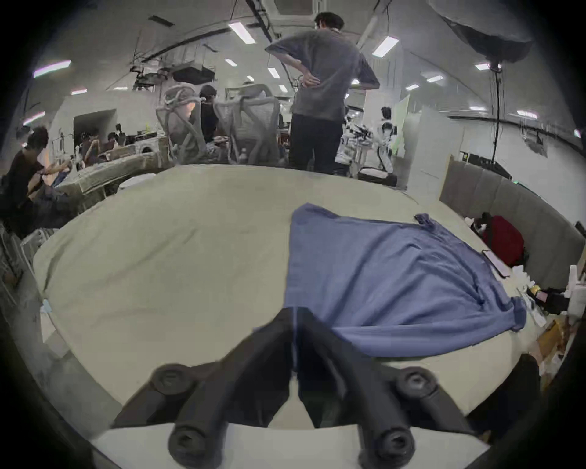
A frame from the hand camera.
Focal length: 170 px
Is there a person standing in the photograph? Yes, a person is standing beyond the table.
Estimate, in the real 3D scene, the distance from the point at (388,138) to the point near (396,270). 2995 mm.
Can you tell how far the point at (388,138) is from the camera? 2339 mm.
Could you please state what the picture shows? The picture shows a wide-angle view from behind a dark gripper of a blue piece of fabric on a pale table in a busy indoor workspace.
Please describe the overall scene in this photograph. A blue piece of fabric lies on a table with a pale beige surface, with a dark gripper visible in the foreground. Behind the table, a person in a grey top stands facing away from the camera near mesh-backed chairs. Other people are seated in the background of a large indoor room lit by bright ceiling lights.
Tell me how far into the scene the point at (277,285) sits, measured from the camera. 252 mm.
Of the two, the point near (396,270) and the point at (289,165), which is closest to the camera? The point near (396,270).
